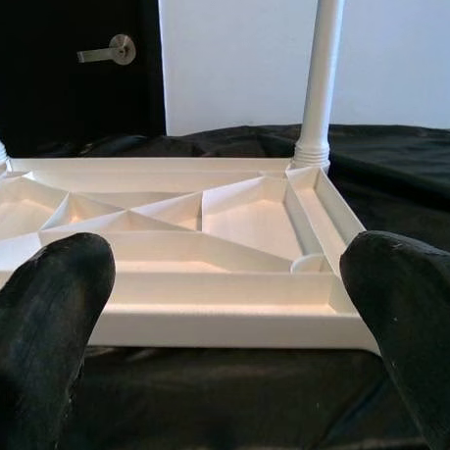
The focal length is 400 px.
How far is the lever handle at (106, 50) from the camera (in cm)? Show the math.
Physical size ≈ 9.5 cm
Endpoints: (85, 50), (135, 50)
Size in pixels = 135 - 85 = 50 px
Distance from the camera = focal length * physical size / size in pixels = 400 * 9.5 / 50 = 76.0 cm
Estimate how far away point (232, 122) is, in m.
0.810
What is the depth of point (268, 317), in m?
0.280
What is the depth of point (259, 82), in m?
0.781
